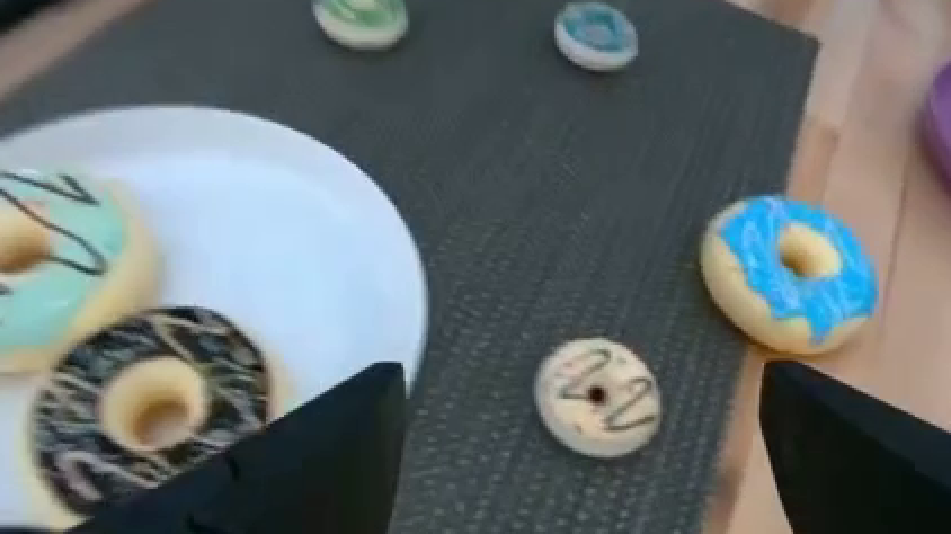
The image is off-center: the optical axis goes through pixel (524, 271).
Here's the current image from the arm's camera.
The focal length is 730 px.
Tell me the x, y and z of the teal-and-cream donut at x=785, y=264 as seen from the camera, in cm, with x right, y down, z forward.
(12.0, -0.3, 33.6)
